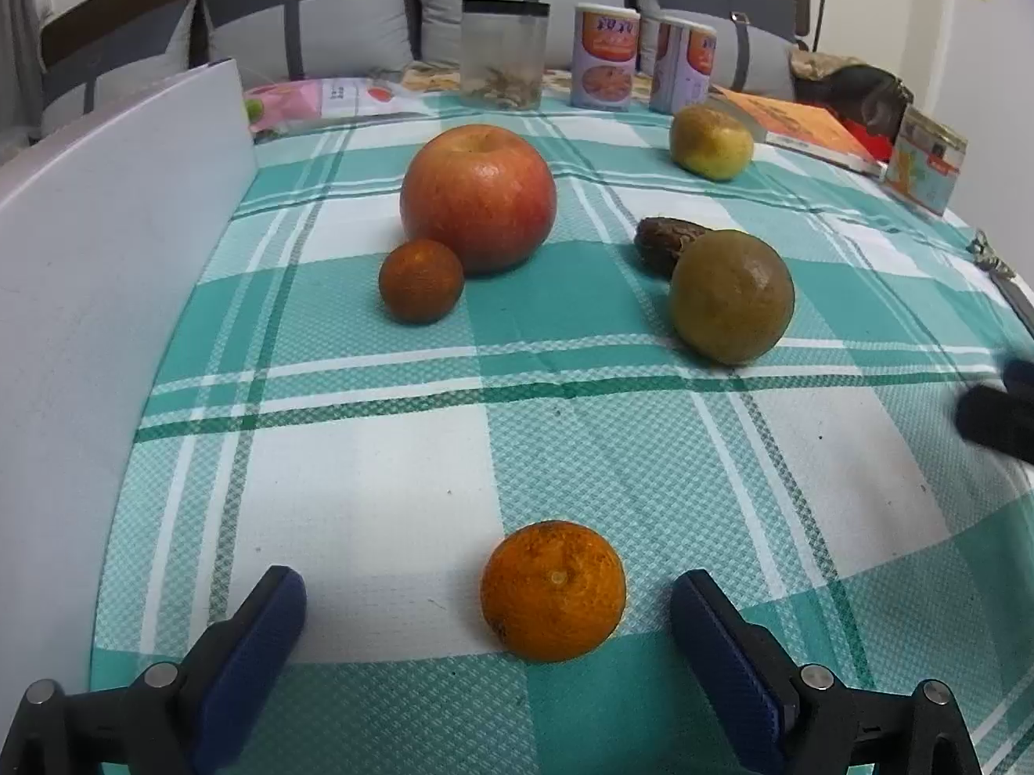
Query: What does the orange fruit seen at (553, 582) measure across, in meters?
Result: About 0.031 m
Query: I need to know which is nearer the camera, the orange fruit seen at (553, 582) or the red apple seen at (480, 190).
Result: The orange fruit
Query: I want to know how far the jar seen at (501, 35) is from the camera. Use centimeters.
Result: About 32.6 cm
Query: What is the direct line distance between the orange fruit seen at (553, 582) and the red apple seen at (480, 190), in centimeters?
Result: About 13.8 cm
